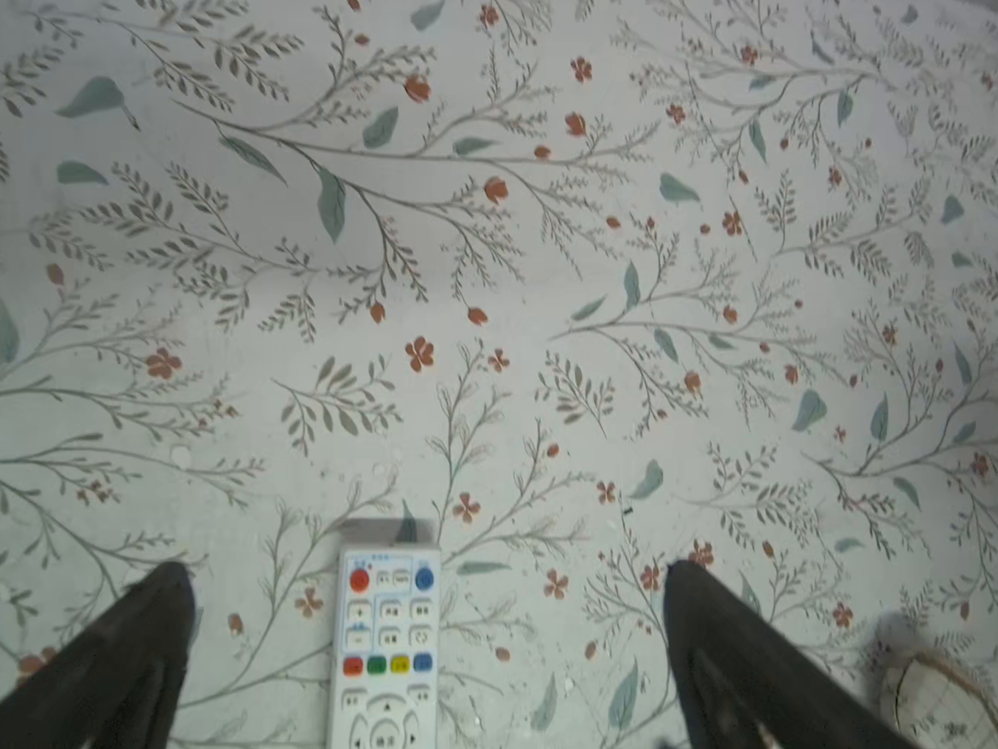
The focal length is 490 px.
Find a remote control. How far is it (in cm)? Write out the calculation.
Location: (388, 582)
Edge pixels: (333, 648), (436, 651)
Span in the image = sqrt((436 - 333)^2 + (651 - 648)^2) = 103 px
Real span: about 4.7 cm
Distance from the camera = focal length * real span / span in the image = 490 * 4.7 / 103 = 22.4 cm
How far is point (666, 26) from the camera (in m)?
0.359
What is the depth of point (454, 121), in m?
0.303
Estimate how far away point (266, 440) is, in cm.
24.6
